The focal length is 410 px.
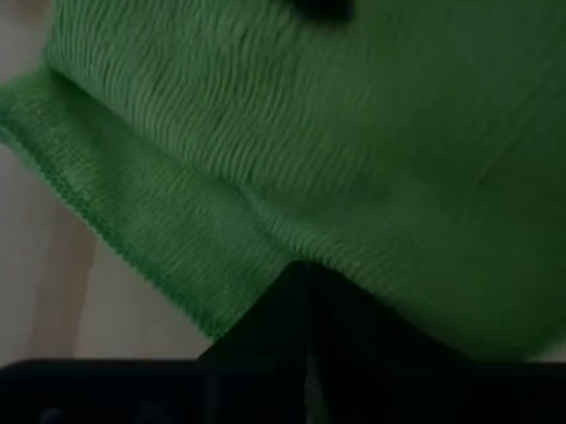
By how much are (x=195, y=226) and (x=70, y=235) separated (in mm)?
40

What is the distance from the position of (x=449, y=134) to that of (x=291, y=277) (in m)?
0.05

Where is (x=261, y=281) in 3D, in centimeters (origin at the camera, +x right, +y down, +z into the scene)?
(-0.6, 1.9, 11.1)

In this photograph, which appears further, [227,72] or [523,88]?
[227,72]

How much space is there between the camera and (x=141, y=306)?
0.12 meters

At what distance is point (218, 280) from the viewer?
0.11 metres

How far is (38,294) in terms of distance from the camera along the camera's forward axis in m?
0.12

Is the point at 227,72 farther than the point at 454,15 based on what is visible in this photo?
Yes

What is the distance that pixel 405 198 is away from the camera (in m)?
0.10

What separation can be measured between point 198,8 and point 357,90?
0.138ft

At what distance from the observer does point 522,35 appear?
0.239 ft

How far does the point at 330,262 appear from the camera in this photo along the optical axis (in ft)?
0.34

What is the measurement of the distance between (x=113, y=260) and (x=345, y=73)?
83mm

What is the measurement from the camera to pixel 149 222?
0.372 feet

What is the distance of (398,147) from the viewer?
9.1 cm

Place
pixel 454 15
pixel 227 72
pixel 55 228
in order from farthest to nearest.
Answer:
1. pixel 55 228
2. pixel 227 72
3. pixel 454 15

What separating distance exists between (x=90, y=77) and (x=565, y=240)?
0.12 metres

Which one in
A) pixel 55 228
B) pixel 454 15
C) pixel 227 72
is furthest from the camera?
pixel 55 228

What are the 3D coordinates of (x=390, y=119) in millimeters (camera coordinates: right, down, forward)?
(24, -20, 89)

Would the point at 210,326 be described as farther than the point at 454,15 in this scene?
Yes

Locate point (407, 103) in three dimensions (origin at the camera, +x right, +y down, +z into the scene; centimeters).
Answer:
(2.6, -2.3, 8.7)

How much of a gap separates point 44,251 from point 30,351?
0.03 m

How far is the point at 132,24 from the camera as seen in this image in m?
0.10
